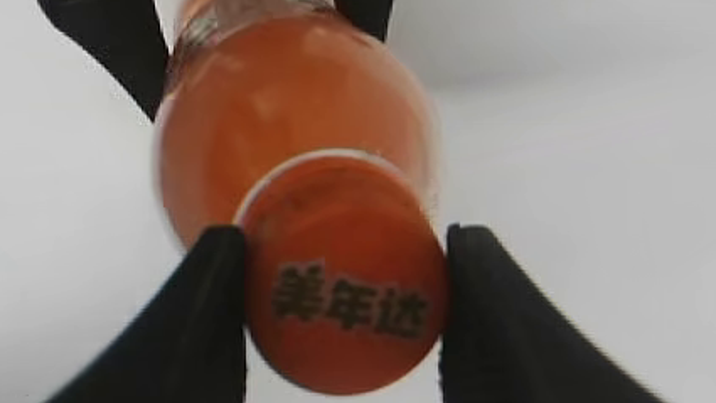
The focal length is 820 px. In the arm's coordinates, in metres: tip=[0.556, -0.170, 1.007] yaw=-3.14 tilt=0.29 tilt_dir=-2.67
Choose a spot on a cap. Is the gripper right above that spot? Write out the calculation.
Cap: pixel (341, 297)
Spot straight below the gripper: (348, 296)
Gap right in the picture: about -0.004 m
Gap up in the picture: about 0.007 m
Picture right, in the arm's axes = (cos(yaw), sin(yaw)) = (cos(-3.14), sin(-3.14)) = (-1.000, -0.002)
Picture up, in the arm's axes = (-sin(yaw), cos(yaw)) = (0.002, -1.000)
Move = gap right * picture right + gap up * picture up = -0.004 * (-1.000, -0.002) + 0.007 * (0.002, -1.000) = (0.004, -0.007) m
Goal = tip + move = (0.556, -0.170) + (0.004, -0.007) = (0.560, -0.177) m
Length of the move = sqrt(0.004^2 + (-0.007)^2) = 0.008 m
Lined up (within 0.02 m)? 0.008 < 0.02, so yes
